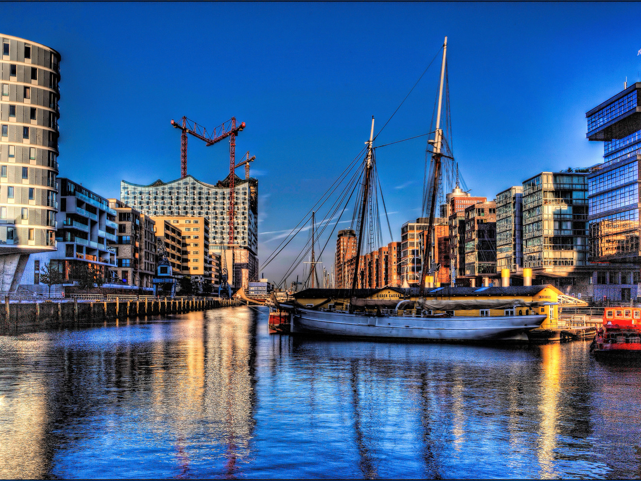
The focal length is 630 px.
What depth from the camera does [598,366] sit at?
48859 millimetres

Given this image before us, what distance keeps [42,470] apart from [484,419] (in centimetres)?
1862

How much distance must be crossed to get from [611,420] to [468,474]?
11270 millimetres

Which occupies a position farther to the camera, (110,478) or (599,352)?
(599,352)

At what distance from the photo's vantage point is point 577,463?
2216 centimetres

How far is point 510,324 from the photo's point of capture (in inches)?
2829

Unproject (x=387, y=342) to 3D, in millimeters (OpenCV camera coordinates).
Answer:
(7769, 11843, 72500)

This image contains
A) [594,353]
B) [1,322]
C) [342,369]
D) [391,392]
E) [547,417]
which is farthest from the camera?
[1,322]

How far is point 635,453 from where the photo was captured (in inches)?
915

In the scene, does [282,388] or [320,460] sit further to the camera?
[282,388]

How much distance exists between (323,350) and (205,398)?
94.8 ft

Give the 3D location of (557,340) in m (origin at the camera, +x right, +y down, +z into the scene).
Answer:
(28.05, 11.92, 73.70)

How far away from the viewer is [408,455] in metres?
23.3

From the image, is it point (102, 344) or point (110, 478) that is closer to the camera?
point (110, 478)

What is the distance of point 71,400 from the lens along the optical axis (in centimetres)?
3327

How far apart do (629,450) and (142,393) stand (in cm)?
2483

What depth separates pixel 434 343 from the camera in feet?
234

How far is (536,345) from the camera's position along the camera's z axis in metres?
69.2

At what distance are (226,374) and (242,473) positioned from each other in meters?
23.0

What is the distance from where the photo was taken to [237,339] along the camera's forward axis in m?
75.5

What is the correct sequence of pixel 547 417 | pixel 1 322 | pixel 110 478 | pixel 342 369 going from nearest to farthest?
pixel 110 478
pixel 547 417
pixel 342 369
pixel 1 322

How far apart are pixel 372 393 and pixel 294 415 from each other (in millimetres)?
7638

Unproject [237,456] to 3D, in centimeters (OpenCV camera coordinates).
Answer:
(-303, 787, 2295)
